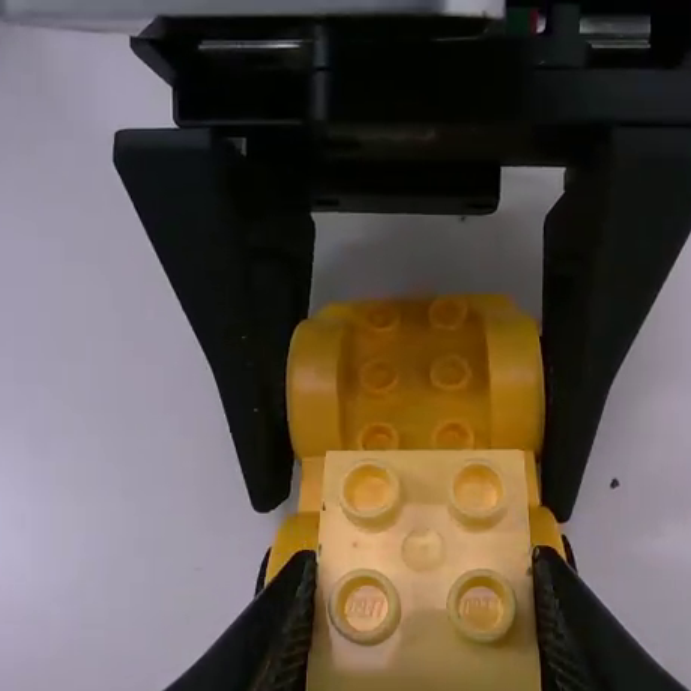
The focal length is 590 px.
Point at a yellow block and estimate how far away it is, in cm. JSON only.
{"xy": [424, 637], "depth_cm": 8.0}
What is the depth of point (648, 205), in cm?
9.8
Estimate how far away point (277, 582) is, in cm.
8.0
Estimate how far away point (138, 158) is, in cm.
9.9
